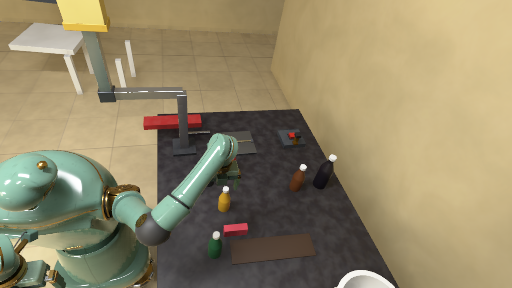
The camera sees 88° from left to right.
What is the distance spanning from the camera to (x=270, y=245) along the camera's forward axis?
1.13 m

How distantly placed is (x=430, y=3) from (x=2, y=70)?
3.89 m

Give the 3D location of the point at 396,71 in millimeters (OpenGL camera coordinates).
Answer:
(860, 444, -1631)

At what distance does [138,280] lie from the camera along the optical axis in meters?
1.52

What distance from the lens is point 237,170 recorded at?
85.7cm

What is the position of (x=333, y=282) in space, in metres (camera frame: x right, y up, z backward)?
(0.311, -0.556, -1.069)

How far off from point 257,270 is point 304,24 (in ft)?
7.96

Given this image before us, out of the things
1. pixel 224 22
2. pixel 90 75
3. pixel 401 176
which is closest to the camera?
pixel 401 176

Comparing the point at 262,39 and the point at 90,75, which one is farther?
the point at 262,39

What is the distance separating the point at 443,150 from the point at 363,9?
3.661 feet

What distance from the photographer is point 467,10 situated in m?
1.22

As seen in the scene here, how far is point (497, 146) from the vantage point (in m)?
1.14

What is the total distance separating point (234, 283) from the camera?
101.0 centimetres

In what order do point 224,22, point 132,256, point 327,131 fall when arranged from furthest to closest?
1. point 224,22
2. point 327,131
3. point 132,256

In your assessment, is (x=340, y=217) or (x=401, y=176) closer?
(x=340, y=217)

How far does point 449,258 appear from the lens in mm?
1386

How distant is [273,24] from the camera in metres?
4.49

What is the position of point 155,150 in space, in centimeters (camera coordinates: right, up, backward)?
(-89.9, -5.8, -238.4)

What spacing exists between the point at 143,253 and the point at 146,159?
3.212 ft

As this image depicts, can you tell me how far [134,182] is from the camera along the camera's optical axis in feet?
6.95

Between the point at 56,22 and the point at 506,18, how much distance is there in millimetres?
4756

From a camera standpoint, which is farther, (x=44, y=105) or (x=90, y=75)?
(x=90, y=75)

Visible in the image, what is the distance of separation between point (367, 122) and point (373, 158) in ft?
0.85
